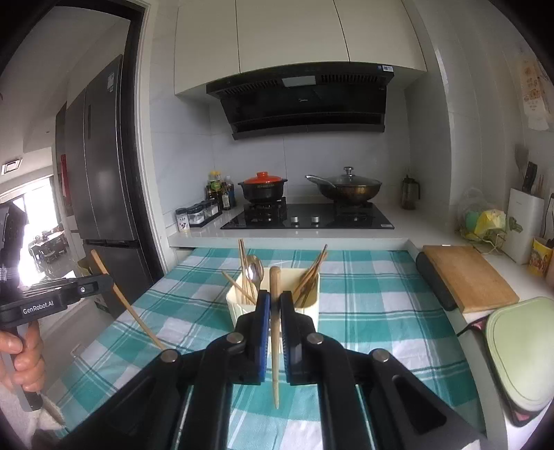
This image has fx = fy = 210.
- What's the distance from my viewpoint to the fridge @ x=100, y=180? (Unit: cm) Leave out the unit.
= 85.6
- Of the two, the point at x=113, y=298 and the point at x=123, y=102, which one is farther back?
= point at x=113, y=298
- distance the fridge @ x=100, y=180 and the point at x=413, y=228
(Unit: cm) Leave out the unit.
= 156.4
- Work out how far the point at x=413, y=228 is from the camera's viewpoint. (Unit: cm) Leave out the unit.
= 74.6
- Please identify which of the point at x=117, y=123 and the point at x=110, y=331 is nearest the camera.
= point at x=110, y=331
